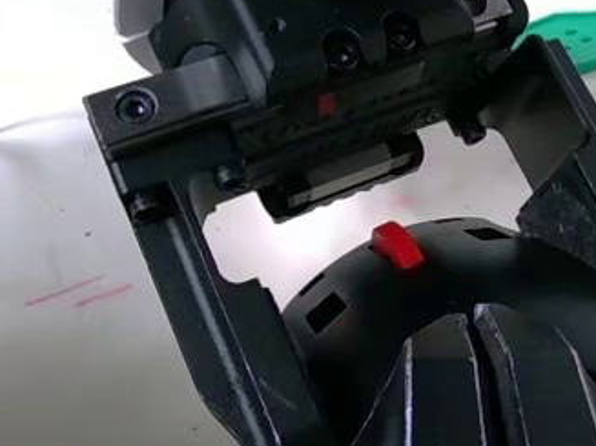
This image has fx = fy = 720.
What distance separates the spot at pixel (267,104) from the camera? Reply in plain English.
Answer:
About 12 centimeters.
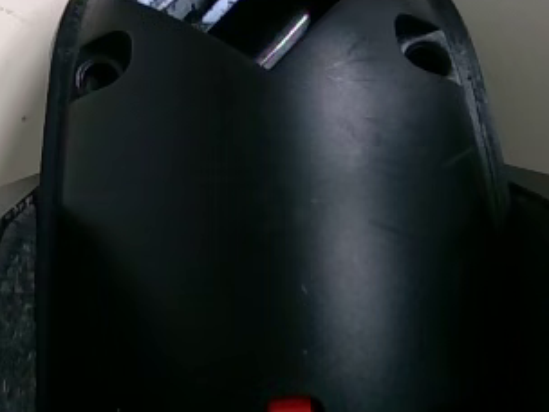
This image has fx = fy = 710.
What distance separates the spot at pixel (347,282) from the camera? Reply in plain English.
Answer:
About 8 centimeters.
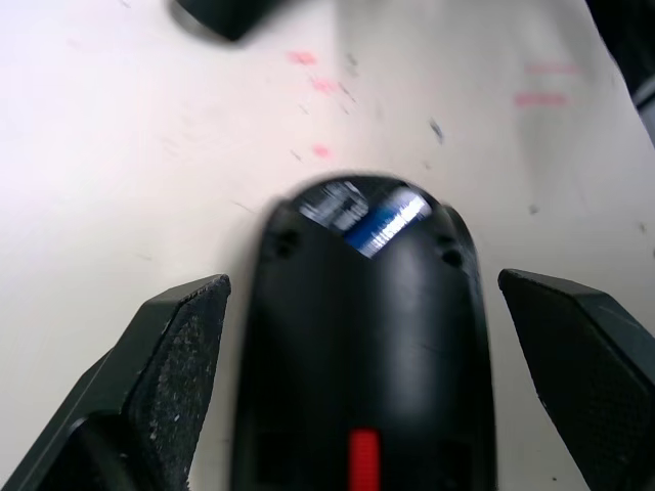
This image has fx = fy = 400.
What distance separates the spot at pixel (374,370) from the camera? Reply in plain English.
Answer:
About 9 centimeters.
